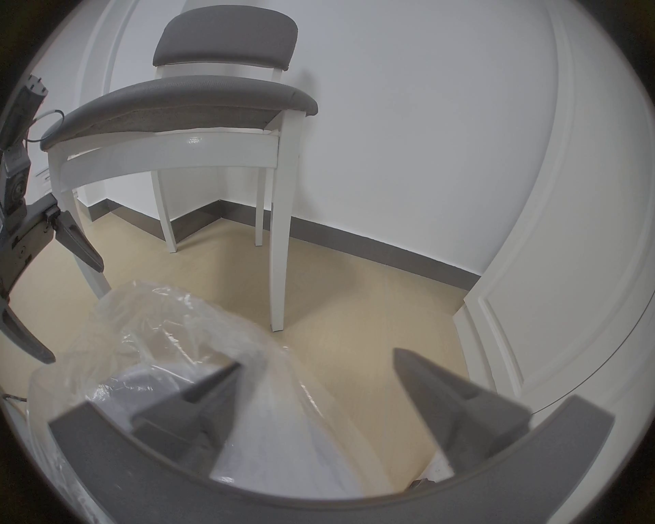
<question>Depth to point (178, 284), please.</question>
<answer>42.2 centimeters</answer>
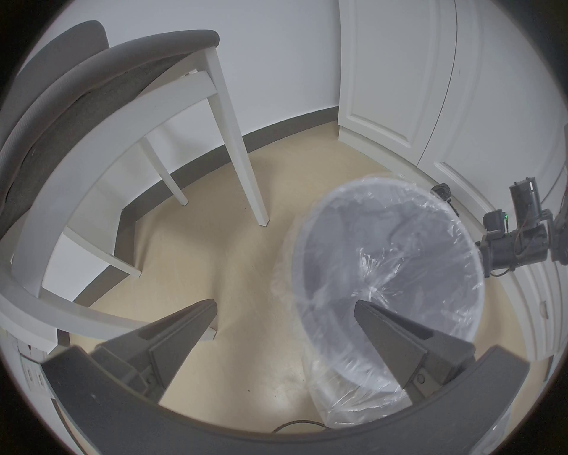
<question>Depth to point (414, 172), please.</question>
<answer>43.9 centimeters</answer>
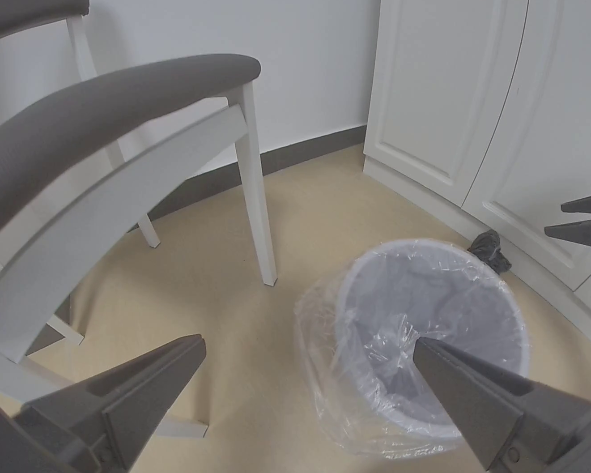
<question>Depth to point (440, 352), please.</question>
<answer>7.3 centimeters</answer>
